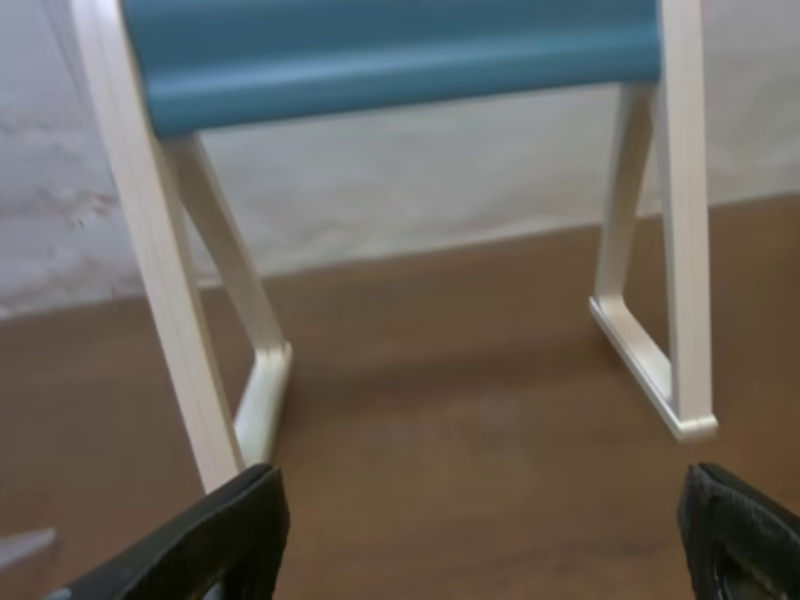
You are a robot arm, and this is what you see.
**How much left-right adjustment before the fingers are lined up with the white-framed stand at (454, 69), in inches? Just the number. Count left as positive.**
0.7

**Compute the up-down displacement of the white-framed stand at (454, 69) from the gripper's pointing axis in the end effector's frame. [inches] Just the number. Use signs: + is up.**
1.9

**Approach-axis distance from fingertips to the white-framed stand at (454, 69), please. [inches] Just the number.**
8.9

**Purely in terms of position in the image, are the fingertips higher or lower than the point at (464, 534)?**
higher

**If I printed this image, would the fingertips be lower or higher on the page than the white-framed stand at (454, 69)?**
lower

